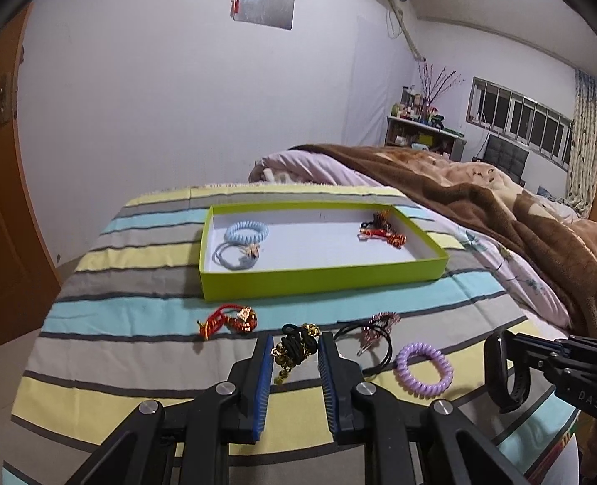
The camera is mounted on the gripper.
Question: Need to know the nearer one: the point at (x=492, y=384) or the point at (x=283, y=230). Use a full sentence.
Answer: The point at (x=492, y=384) and the point at (x=283, y=230) differ in depth, and the closer of them is the point at (x=492, y=384).

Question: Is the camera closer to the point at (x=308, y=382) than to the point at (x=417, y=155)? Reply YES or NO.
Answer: YES

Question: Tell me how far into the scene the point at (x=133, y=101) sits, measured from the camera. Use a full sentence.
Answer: Relative to the camera, the point at (x=133, y=101) sits at a depth of 0.864 m.

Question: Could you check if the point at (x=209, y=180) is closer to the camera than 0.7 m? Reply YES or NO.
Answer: NO

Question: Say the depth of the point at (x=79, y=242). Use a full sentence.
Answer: In this image, the depth of the point at (x=79, y=242) is roughly 0.936 m.

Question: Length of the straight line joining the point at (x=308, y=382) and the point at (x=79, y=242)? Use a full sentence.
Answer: The point at (x=308, y=382) and the point at (x=79, y=242) sit about 1.359 m from each other.

